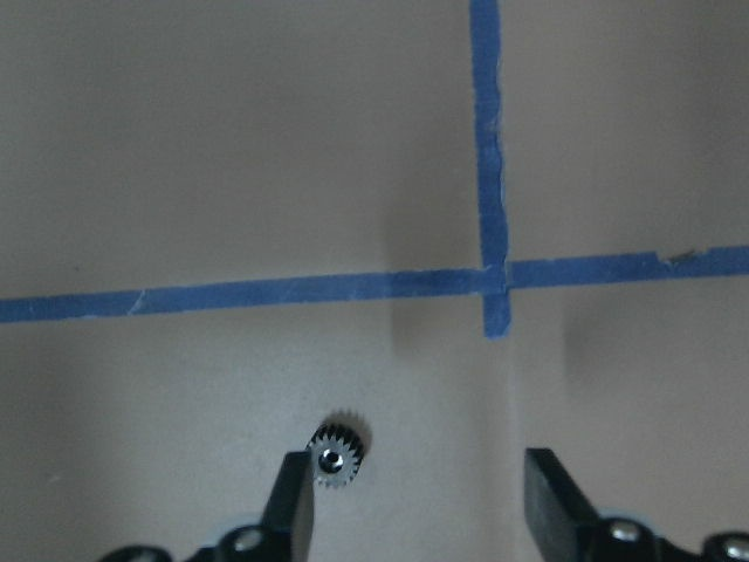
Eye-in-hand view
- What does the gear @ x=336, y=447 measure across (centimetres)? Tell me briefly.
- 2.1 cm or so.
